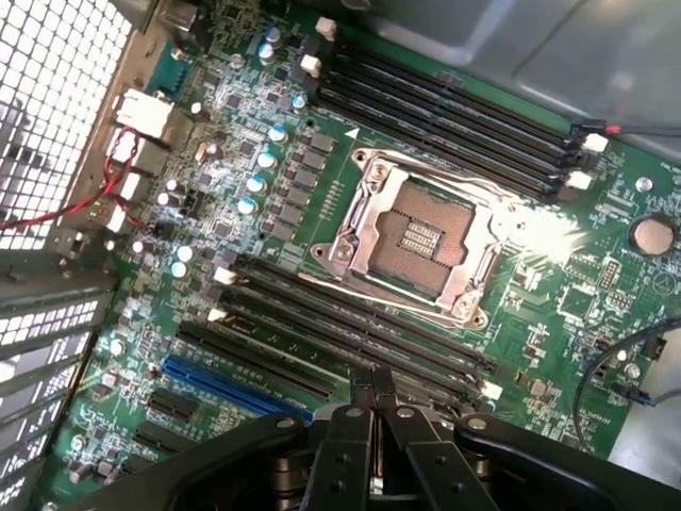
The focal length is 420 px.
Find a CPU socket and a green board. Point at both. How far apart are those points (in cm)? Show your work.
CPU socket: at (421, 236), depth ≈ 22.4 cm
Green board: at (549, 303), depth ≈ 22.4 cm
Difference in the image plane ≈ 7.8 cm
Depth difference = 22.4 - 22.4 = 0.0 cm
Straight-line distance = √(difference in the image plane² + depth difference²) = √(7.8² + 0.0²) = 7.8 cm
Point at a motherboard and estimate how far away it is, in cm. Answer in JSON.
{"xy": [355, 204], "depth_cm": 22.1}
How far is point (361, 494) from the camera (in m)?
0.07
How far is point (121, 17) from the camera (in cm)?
18.0
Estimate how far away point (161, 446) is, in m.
0.23
